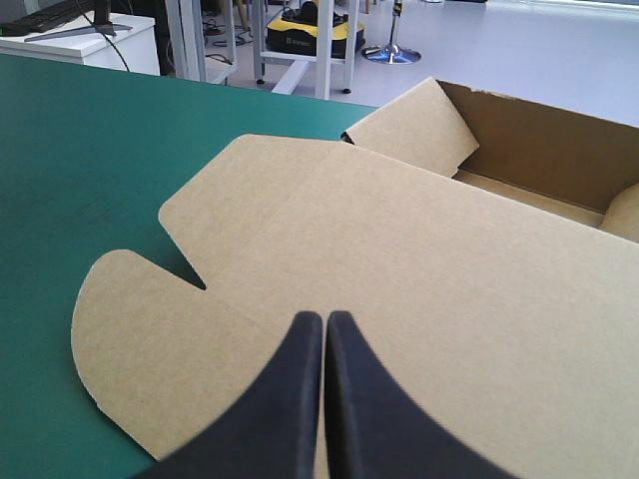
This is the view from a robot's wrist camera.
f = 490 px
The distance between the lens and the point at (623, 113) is 2761 millimetres.
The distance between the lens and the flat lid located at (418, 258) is 361 millimetres.
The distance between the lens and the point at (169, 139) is 647 millimetres.
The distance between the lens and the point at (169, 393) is 329 millimetres.
